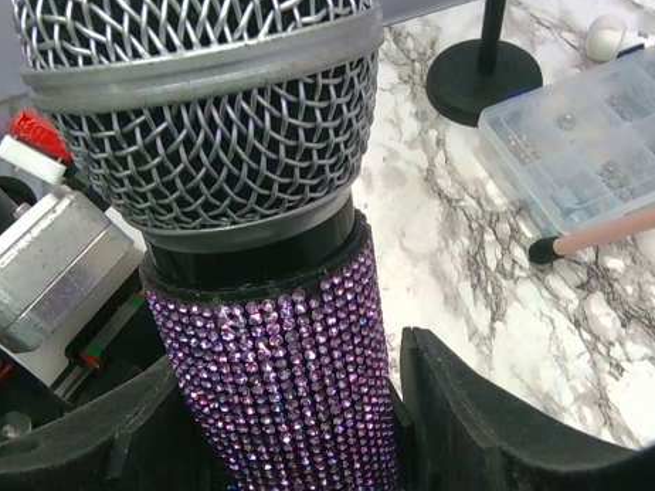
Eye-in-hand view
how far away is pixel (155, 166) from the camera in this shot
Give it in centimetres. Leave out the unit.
7.2
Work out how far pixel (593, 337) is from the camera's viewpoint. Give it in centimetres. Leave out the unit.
39.7
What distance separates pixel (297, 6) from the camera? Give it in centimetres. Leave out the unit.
6.7
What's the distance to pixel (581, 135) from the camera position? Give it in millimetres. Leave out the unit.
454
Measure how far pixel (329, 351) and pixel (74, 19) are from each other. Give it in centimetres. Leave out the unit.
5.7
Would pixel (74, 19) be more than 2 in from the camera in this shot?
yes
